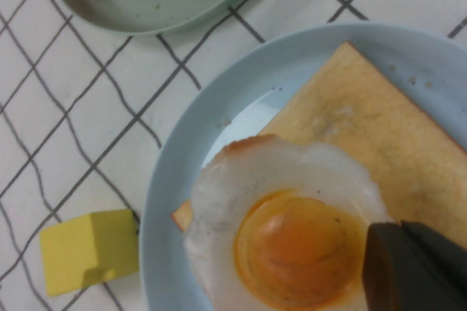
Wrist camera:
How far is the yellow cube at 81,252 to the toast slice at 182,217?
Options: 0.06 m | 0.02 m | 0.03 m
0.06 m
